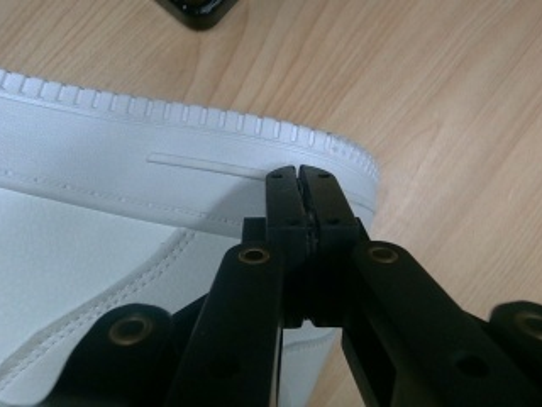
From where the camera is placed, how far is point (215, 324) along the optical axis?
60mm

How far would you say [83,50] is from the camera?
18.5 cm

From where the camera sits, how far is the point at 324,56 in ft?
0.649

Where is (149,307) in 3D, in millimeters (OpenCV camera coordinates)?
(-21, 18, 65)

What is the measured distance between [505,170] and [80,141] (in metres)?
0.224

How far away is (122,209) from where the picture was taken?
17.6 cm

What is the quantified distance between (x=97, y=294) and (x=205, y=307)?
0.444 feet

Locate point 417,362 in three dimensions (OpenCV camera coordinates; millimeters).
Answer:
(21, 23, 52)

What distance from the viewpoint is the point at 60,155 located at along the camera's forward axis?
0.567ft

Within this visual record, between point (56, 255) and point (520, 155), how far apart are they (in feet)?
0.823

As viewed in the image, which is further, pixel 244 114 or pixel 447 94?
pixel 447 94

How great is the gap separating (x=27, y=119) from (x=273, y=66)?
12.2 centimetres

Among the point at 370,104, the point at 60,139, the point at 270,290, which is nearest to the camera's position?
the point at 270,290

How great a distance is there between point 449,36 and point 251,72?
0.115 metres

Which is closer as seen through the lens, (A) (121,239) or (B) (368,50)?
(A) (121,239)

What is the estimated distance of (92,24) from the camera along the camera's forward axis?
186 mm

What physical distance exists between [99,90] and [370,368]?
0.169 metres

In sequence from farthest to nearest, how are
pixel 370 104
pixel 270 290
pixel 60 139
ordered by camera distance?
pixel 370 104 → pixel 60 139 → pixel 270 290

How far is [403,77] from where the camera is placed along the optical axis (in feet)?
0.662

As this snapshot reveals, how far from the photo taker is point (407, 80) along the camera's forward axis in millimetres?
202

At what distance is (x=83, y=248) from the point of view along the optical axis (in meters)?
0.176

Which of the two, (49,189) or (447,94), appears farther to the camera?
(447,94)

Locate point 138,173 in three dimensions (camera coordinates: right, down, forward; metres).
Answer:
(-0.063, -0.014, 0.174)
